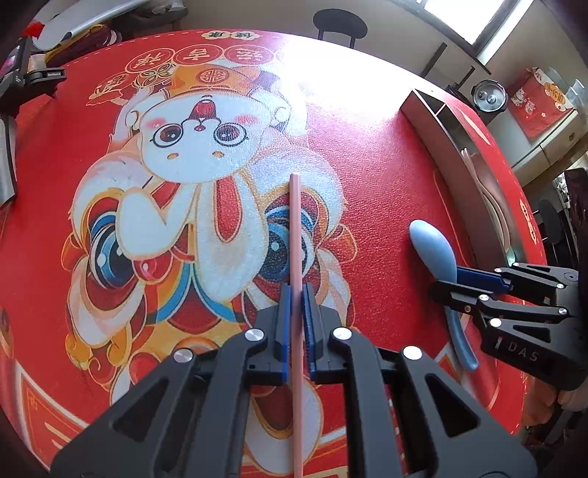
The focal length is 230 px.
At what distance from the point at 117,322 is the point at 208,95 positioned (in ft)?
0.689

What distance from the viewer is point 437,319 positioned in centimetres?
14.9

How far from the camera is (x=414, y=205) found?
0.620 ft

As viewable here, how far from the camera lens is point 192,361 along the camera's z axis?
2.41 inches

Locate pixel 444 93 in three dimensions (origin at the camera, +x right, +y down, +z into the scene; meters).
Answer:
(0.396, -0.375, 0.409)

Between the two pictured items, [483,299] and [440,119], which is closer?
[483,299]

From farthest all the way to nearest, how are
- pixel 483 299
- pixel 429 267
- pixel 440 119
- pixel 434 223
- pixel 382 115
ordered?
pixel 440 119, pixel 382 115, pixel 434 223, pixel 429 267, pixel 483 299

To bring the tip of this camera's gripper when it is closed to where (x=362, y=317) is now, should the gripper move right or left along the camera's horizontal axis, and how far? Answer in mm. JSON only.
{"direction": "right", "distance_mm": 45}

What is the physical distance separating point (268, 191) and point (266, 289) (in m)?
0.067

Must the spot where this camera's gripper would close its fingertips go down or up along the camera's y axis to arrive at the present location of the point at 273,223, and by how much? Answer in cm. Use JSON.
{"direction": "up", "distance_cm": 4.3}

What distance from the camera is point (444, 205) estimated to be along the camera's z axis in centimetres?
20.5

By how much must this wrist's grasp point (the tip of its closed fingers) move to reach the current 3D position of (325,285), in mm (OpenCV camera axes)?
(20, -4, 8)

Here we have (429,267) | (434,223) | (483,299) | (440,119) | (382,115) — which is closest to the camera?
(483,299)

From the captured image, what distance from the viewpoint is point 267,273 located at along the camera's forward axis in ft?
0.435

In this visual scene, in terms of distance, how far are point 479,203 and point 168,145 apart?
295 mm

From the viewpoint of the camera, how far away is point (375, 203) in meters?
0.175

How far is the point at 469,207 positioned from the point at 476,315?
14.1 cm

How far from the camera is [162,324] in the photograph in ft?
0.344

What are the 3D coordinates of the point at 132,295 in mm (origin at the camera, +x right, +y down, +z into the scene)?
(-95, 35, 105)

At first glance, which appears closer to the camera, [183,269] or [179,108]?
[183,269]

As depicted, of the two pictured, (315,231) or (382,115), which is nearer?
(315,231)

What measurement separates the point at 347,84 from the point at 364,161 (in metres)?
0.152

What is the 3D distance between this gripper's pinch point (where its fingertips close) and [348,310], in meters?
0.037

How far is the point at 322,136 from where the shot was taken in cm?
19.1

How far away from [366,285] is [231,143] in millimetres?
145

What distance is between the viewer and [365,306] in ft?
0.457

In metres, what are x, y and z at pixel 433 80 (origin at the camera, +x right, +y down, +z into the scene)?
(0.930, -1.036, 1.018)
